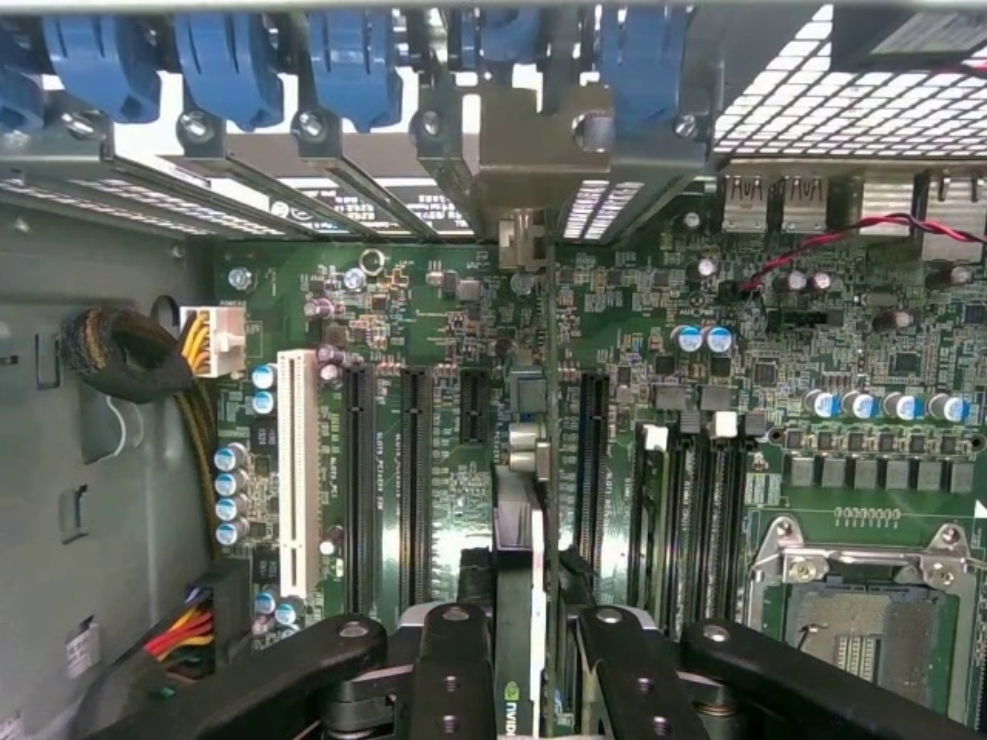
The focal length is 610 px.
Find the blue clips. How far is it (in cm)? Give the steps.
Pixel: (353, 60)
Endpoints: (313, 76), (393, 64)
Apparent size = sqrt((393 - 313)^2 + (76 - 64)^2) = 81 px
Physical size: about 1.2 cm
Depth = focal length * physical size / apparent size = 610 * 1.2 / 81 = 9.0 cm
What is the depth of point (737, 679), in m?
0.091
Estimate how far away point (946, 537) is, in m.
0.205
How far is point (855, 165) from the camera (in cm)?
16.7
